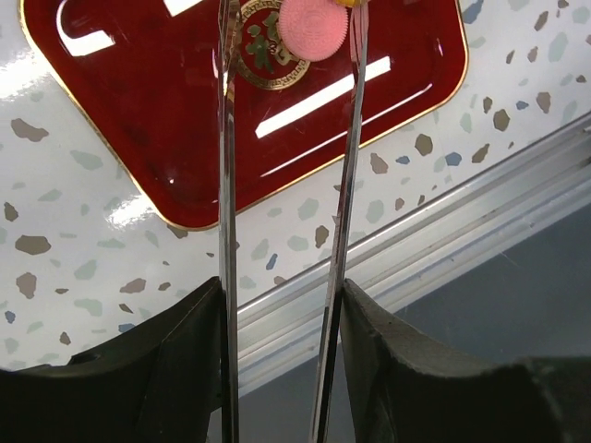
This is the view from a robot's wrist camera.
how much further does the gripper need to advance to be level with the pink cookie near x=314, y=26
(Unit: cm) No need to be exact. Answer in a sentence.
Projected onto the approach axis, the distance from the fingertips to the pink cookie near x=314, y=26 comes to 16 cm.
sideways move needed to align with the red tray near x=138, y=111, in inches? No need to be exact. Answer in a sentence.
With respect to the gripper tips, the lateral displacement of the red tray near x=138, y=111 is 4 in left.
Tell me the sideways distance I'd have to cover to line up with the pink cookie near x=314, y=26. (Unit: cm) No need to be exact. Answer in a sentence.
Seen from the wrist camera, the pink cookie near x=314, y=26 is offset from the fingertips by 2 cm right.
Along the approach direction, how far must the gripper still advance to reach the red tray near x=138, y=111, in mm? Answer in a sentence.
The approach-axis offset between the TCP and the red tray near x=138, y=111 is 127 mm.
